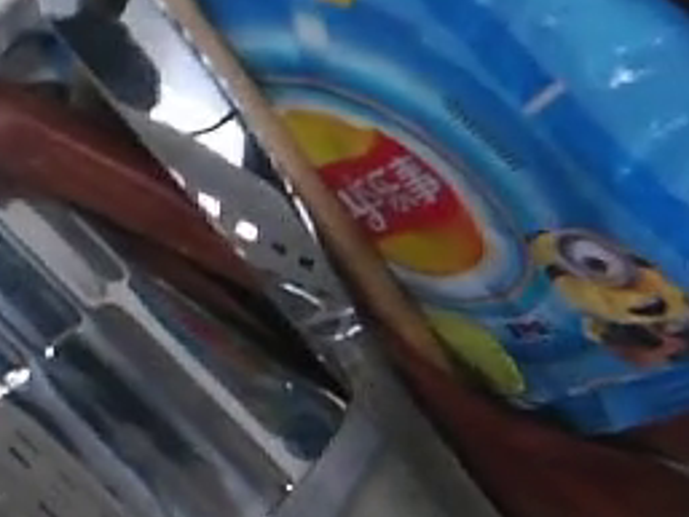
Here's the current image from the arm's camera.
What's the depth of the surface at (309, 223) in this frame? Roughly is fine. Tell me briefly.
Seen from the camera, the surface at (309, 223) lies at a depth of 21 centimetres.
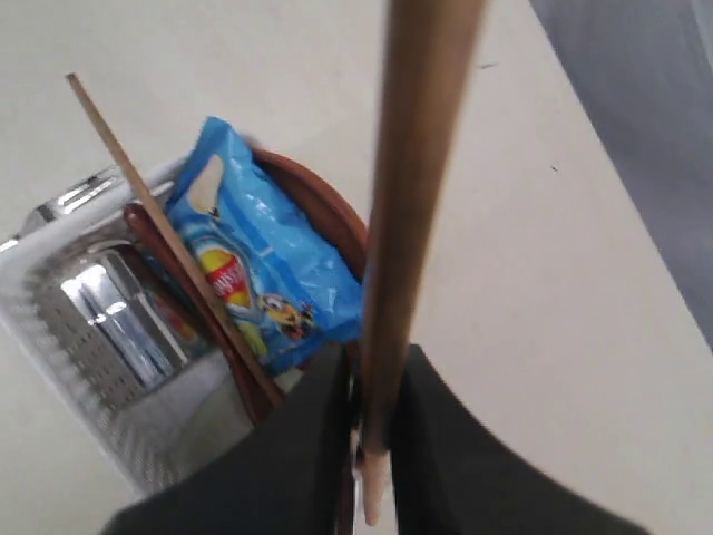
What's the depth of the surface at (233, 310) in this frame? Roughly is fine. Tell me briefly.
Seen from the camera, the surface at (233, 310) lies at a depth of 31 centimetres.
